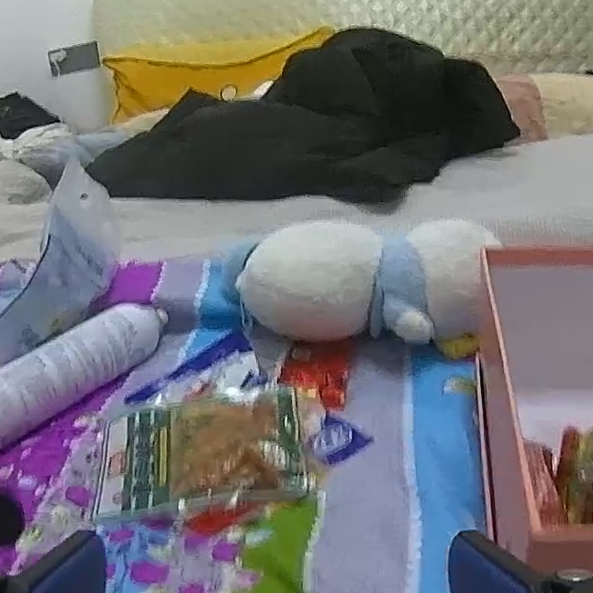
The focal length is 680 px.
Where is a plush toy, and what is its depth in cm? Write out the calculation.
Pixel: (315, 281)
Edge pixels: (361, 225), (362, 332)
Size in the image = √((362 - 361)² + (332 - 225)²) = 107 px
Physical size ≈ 9.1 cm
Distance = focal length × physical size / size in the image = 680 × 9.1 / 107 = 57.8 cm
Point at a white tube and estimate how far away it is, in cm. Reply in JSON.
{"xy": [25, 393], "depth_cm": 51.4}
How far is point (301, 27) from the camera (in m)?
1.770
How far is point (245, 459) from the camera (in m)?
0.441
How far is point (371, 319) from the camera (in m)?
0.561
